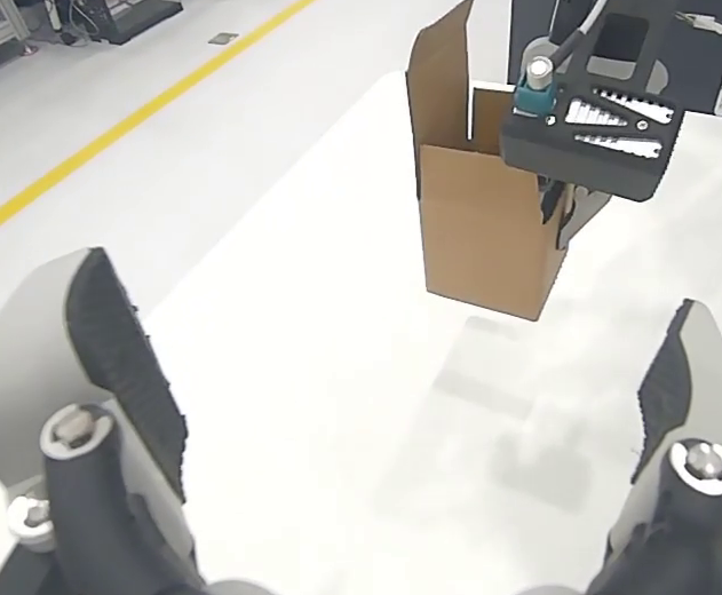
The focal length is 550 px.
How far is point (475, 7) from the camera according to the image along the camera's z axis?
2550 millimetres

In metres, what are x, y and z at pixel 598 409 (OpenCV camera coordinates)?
(0.191, 0.090, 0.431)

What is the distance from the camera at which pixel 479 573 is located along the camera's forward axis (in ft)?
1.209

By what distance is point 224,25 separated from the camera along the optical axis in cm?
273.6

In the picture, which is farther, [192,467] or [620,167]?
[192,467]

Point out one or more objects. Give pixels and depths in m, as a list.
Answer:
- white rectangular table (319, 455): 0.446 m
- brown corrugated-cardboard carton (477, 230): 0.333 m

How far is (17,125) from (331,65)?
1.334 metres

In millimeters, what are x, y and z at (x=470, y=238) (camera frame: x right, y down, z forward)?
(69, -37, 339)

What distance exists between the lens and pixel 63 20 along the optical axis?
111.54 inches

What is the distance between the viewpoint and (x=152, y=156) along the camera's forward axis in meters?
1.995

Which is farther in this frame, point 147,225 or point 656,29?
point 147,225

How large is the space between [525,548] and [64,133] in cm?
237.1

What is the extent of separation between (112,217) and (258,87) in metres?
0.853

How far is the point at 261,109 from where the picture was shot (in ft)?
6.985

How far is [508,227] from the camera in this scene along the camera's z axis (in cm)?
32.0

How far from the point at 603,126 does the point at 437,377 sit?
308 millimetres

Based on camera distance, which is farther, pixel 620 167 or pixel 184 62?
pixel 184 62

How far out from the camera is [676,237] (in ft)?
1.762
